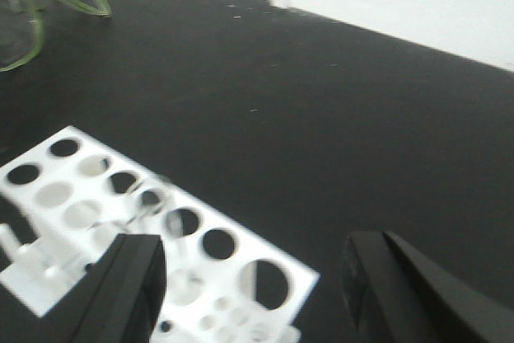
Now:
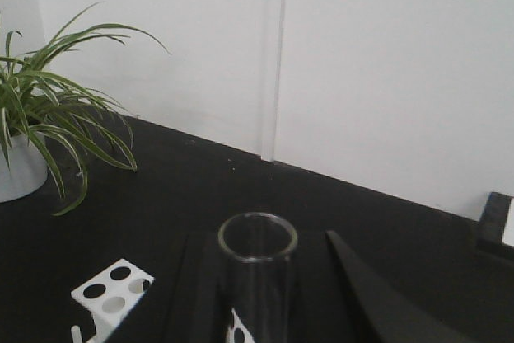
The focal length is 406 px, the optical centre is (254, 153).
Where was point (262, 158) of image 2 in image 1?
[274, 4]
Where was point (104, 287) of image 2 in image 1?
[39, 168]
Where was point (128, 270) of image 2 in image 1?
[79, 142]
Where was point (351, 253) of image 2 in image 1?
on the gripper
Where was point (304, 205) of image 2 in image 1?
[330, 64]
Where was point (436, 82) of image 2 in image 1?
out of view
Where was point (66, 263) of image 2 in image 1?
[13, 132]
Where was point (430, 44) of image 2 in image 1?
out of view
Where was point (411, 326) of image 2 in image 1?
on the gripper
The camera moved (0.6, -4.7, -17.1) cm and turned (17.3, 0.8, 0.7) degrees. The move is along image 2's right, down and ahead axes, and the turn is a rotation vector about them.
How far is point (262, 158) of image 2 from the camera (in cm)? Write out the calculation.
Same point in image 1: (274, 4)
Lens distortion: small
Corrected for the turn = (274, 4) rotated by (-17.3, -0.8, -0.7) degrees = (266, 133)
Parallax in y = 133 − 158 = -25 px
Pixels from centre = 133 − 153 = -20 px
Depth = (focal length × move down − pixels from centre × move ahead) / parallax = (406 × (-4.7) − (-20) × (-17.1)) / (-25) = (-1908.2 − 342) / (-25) = -2250.2 / (-25) = 90.0 cm
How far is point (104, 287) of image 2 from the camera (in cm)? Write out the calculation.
Same point in image 1: (39, 168)
Lens distortion: small
Corrected for the turn = (39, 168) rotated by (-17.3, -0.8, -0.7) degrees = (19, 300)
Parallax in x = 19 − 104 = -85 px
Pixels from centre = 19 − 254 = -235 px
Depth = (focal length × move right − pixels from centre × move ahead) / parallax = (406 × 0.6 − (-235) × (-17.1)) / (-85) = (243.6 − 4018.5) / (-85) = -3774.9 / (-85) = 44.4 cm
